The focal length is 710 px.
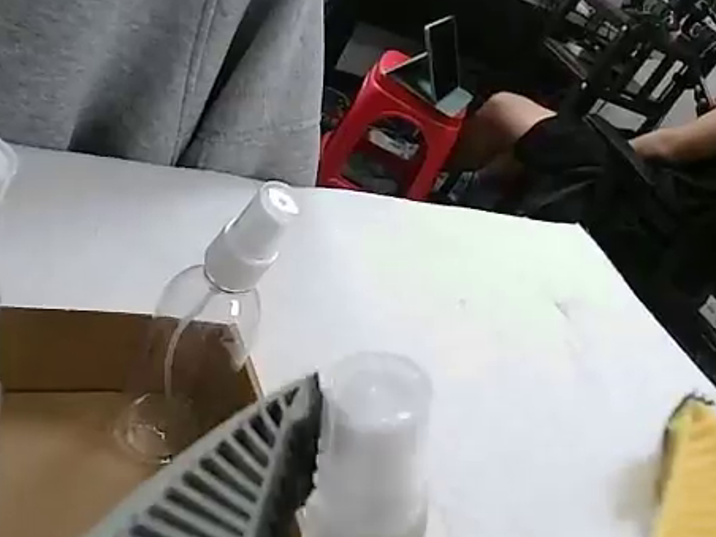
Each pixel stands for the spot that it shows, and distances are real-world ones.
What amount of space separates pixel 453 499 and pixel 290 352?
0.376 feet

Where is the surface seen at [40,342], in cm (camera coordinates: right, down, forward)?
(-14.0, 3.3, 32.2)

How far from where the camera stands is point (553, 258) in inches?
22.90

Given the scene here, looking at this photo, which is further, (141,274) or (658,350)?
(658,350)

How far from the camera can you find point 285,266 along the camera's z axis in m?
0.444

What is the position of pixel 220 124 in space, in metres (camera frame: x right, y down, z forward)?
(-0.095, -0.100, 0.498)

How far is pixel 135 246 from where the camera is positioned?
406 mm

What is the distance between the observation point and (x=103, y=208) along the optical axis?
16.48 inches

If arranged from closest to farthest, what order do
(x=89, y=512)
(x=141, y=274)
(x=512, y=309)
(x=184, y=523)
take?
(x=184, y=523) → (x=89, y=512) → (x=141, y=274) → (x=512, y=309)

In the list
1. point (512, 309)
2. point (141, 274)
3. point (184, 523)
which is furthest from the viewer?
point (512, 309)

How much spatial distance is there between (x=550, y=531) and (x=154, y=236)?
272 mm

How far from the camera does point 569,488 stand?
1.319 ft

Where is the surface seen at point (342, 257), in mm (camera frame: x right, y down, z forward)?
(-10, -7, 475)

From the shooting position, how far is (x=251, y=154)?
0.512 meters

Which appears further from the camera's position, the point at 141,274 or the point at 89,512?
the point at 141,274

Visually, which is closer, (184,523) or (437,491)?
(184,523)

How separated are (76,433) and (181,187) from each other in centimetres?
18.7

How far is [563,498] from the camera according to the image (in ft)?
1.297

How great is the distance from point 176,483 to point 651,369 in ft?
1.601

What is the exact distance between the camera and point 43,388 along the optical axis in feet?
1.086

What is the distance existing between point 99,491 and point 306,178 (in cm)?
29.1

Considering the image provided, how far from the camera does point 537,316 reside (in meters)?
0.514
